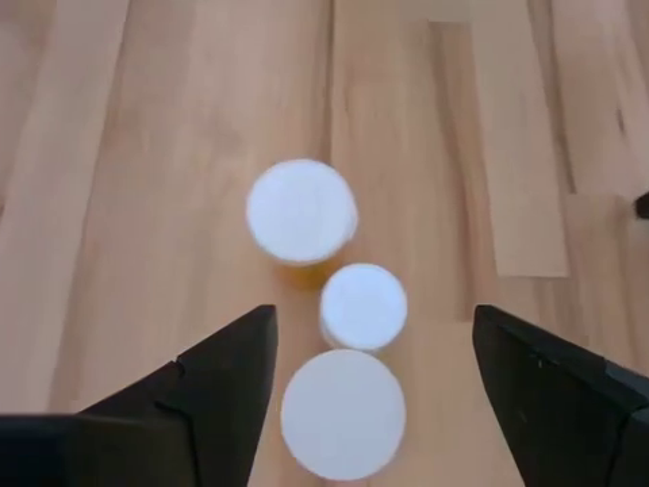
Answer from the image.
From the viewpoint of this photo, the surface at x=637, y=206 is 24.8 centimeters away.
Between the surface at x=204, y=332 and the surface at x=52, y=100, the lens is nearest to the surface at x=204, y=332.
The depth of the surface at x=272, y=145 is 26.3 centimeters.
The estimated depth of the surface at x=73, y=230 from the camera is 24.7 centimeters.
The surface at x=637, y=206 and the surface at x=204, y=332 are 25.5 centimeters apart.
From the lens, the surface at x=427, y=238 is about 24.5 centimeters away.
